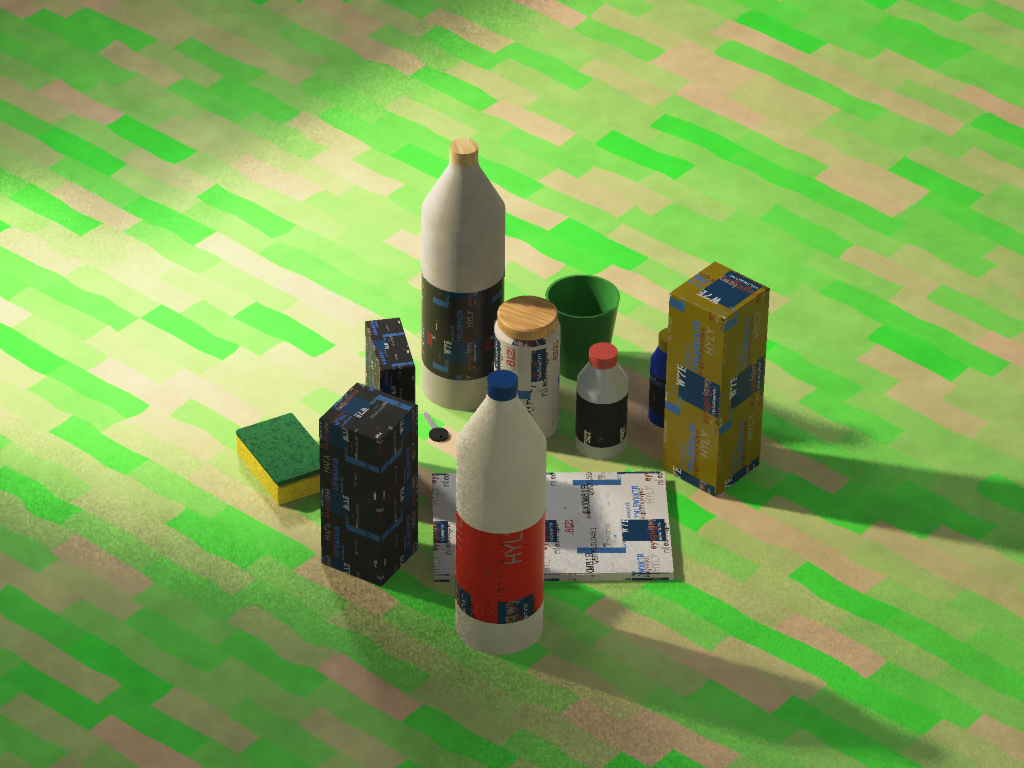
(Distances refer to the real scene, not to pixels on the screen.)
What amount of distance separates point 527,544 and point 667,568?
0.736 feet

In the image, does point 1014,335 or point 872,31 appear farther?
point 872,31

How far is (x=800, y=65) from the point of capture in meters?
5.201

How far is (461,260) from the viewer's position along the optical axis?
4.532 meters

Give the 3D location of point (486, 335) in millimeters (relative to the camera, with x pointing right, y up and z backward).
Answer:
(-27, 51, -4600)

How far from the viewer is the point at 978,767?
13.800 feet

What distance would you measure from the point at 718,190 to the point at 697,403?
56.0 centimetres

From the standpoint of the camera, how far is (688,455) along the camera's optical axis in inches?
178.48

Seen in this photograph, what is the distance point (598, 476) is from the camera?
14.917 feet

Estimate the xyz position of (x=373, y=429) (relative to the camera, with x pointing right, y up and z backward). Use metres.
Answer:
(-0.138, -0.045, -4.315)

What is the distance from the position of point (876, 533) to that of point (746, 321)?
0.868 ft

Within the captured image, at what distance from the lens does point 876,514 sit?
451.7 centimetres

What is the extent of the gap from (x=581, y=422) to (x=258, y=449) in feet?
1.117

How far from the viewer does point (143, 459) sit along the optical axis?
180.15 inches

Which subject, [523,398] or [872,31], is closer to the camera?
[523,398]

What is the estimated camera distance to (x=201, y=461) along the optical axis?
4.574 metres

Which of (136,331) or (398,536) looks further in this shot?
(136,331)

